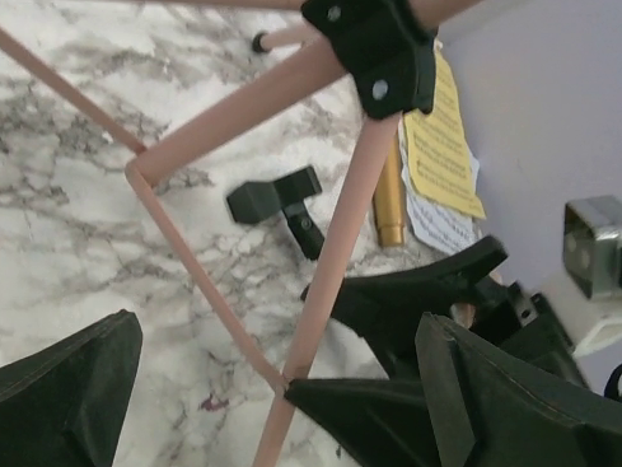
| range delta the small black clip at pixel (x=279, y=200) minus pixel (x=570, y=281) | 162 mm |
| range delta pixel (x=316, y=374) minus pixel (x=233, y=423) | 81 mm |
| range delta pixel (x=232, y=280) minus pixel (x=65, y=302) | 102 mm |
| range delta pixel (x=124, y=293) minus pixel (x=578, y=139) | -458 mm |
